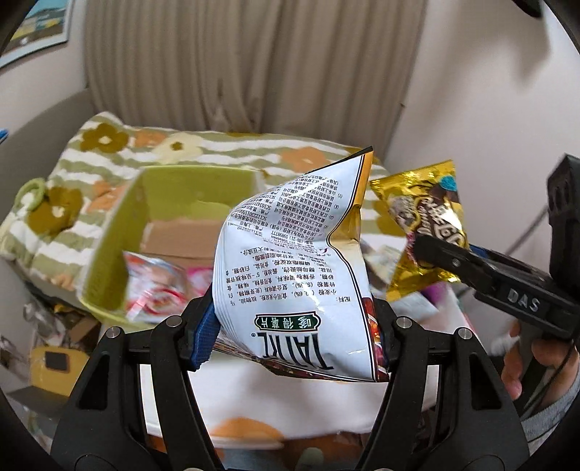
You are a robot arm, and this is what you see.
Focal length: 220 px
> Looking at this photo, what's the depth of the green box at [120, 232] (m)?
Along the camera's viewing axis, the green box at [120, 232] is 0.260 m out.
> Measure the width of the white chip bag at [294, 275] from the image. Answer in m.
In reality, the white chip bag at [294, 275] is 0.067 m wide.
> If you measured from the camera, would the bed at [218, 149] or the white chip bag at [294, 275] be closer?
Of the bed at [218, 149] and the white chip bag at [294, 275], the one in front from the camera's view is the white chip bag.
